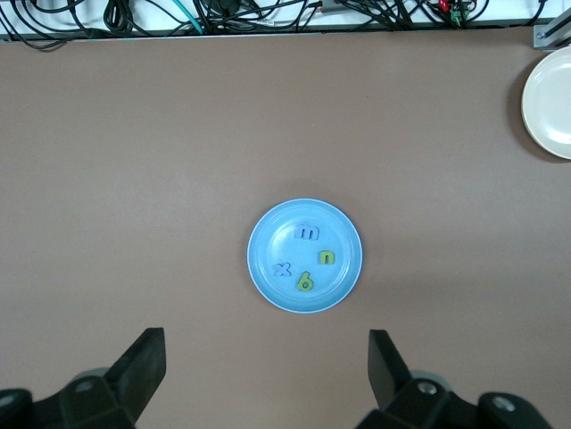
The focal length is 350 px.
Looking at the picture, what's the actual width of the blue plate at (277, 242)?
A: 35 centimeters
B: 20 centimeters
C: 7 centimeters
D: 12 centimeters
B: 20 centimeters
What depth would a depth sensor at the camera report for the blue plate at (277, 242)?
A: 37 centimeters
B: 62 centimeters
B: 62 centimeters
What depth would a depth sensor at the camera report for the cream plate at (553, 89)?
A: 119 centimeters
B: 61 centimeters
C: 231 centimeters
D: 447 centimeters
B: 61 centimeters
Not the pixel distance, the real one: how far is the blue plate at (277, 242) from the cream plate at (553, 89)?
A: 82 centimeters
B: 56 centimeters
B: 56 centimeters
